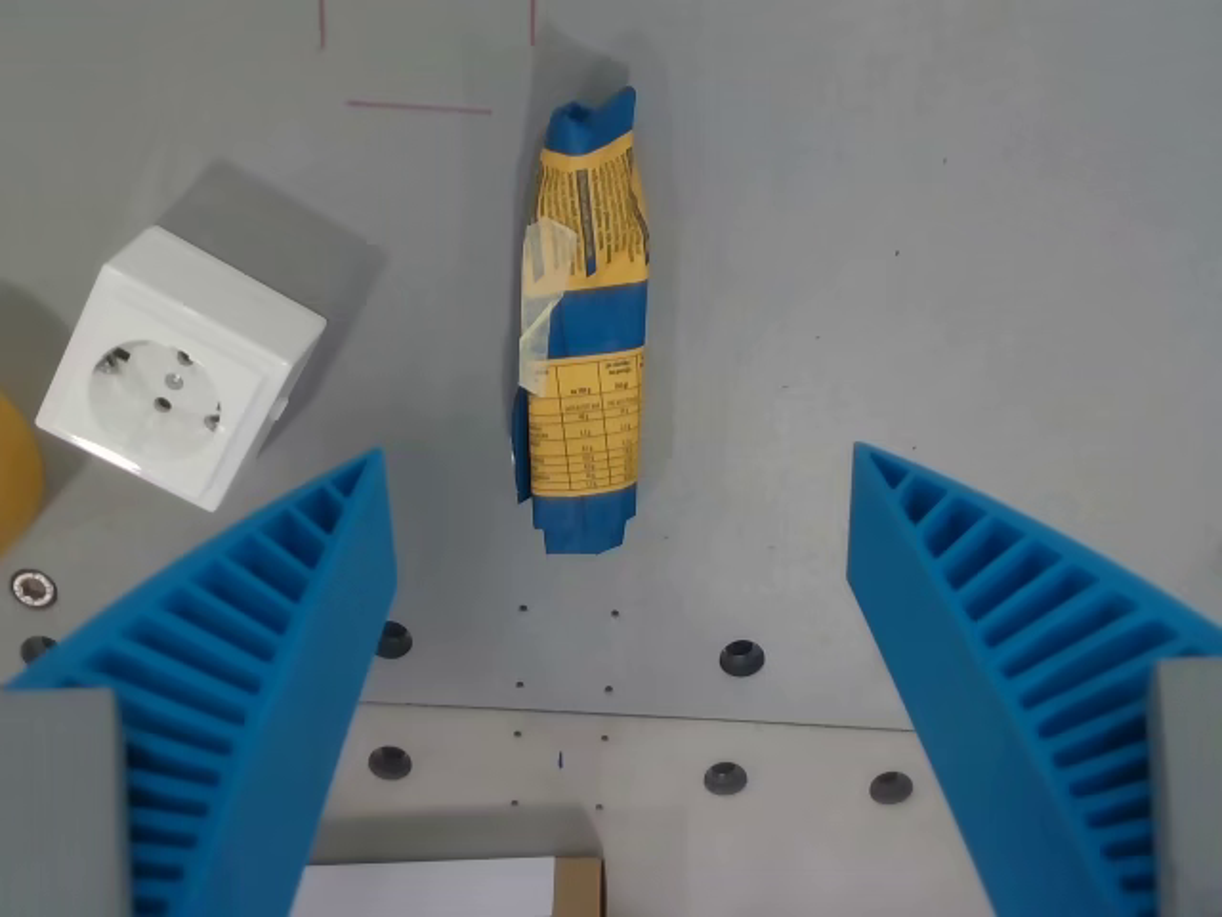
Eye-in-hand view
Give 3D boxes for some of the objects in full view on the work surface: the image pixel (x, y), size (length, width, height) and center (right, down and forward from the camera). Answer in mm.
white power socket: [176, 367], [65, 64, 50], [-138, -30, 382] mm
blue yellow package: [577, 438], [151, 42, 33], [-9, -43, 386] mm

